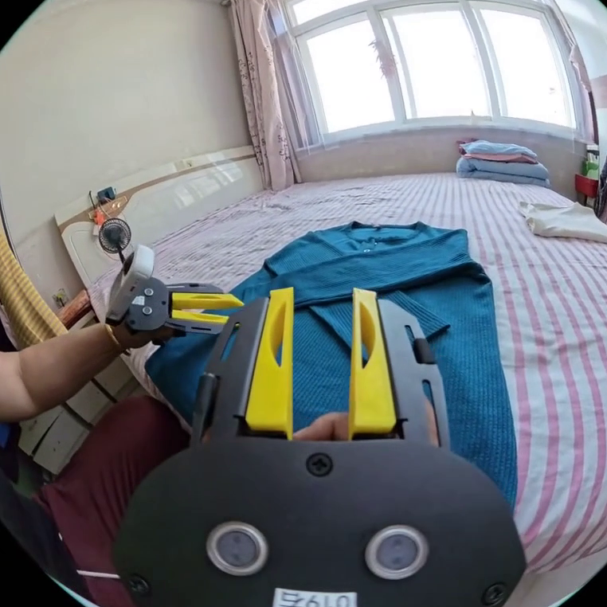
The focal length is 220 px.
Q: Report the point-to-point distance between the surface at (303,222) and the surface at (209,208). [feet] A rough figure will do.
A: 6
Q: Determine whether the surface at (303,222) or the surface at (439,158) is closer to the camera.
A: surface at (303,222)
Q: Distance of the surface at (502,311) from camera < 0.6ft? (yes/no)
A: No
Q: Is the surface at (209,208) less than 19ft away from where the picture was taken? (yes/no)
A: Yes
Q: Out of the surface at (199,365) and the surface at (464,380), which one is the farther away?
A: surface at (199,365)
Q: how about the surface at (192,228), is it farther than 20ft from the camera
(yes/no)
A: No
